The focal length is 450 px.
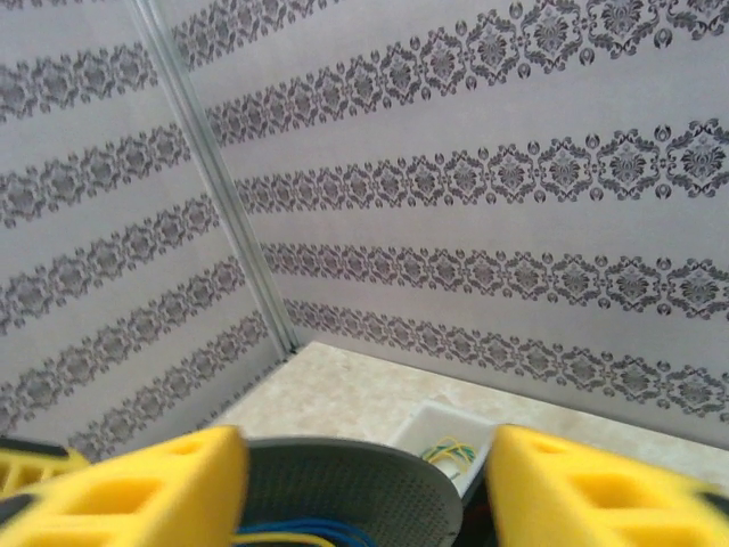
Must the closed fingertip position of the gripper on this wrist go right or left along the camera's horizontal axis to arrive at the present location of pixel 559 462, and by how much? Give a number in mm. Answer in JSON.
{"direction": "right", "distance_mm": 32}

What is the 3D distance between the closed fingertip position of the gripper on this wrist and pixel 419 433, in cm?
52.7

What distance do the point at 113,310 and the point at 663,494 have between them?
0.841 m

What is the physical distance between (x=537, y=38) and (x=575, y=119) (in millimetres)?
87

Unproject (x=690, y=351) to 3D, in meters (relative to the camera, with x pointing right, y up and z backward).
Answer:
(0.356, -0.080, -0.484)

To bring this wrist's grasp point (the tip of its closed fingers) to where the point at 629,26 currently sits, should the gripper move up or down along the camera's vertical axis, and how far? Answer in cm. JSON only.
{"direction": "up", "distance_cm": 25.2}

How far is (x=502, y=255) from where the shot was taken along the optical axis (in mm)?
577

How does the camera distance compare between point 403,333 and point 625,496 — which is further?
point 403,333

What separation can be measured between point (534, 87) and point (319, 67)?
0.297 m

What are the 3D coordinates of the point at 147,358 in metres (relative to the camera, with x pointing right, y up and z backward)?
(-0.394, -0.145, -0.809)

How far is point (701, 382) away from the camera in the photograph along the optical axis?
19.39 inches

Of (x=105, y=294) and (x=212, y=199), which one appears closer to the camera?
(x=105, y=294)

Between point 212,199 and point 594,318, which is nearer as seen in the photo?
point 594,318

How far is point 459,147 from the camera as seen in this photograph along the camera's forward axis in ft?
1.769

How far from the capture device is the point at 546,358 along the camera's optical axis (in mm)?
612

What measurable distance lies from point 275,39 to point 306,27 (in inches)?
2.62

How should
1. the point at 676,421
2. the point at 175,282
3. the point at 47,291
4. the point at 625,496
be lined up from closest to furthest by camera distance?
1. the point at 625,496
2. the point at 676,421
3. the point at 47,291
4. the point at 175,282

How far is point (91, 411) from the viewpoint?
747 mm

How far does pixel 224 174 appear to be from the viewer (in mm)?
864

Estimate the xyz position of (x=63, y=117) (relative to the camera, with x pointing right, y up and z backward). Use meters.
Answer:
(-0.464, 0.247, -0.682)

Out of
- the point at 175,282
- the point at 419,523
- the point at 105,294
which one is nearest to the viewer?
the point at 419,523

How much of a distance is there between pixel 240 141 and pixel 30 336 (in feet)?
1.497

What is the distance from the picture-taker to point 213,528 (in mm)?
77

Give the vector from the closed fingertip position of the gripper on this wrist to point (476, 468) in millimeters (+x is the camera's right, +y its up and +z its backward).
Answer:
(121, -172, -392)

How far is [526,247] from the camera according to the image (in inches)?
21.60

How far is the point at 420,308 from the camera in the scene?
2.363 ft

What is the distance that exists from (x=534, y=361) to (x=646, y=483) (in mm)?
599
